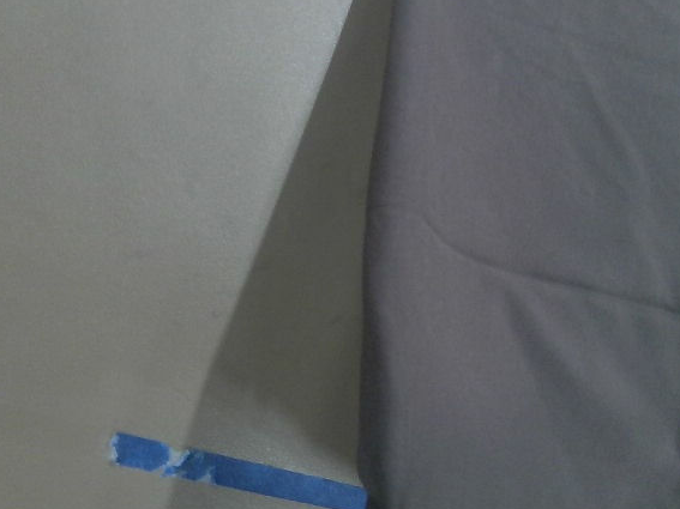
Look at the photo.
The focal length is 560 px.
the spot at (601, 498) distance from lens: 248 mm
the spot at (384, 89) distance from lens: 230 mm
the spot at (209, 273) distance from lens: 201 mm
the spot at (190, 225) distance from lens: 199 mm
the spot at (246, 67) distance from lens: 208 mm
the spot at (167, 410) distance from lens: 194 mm
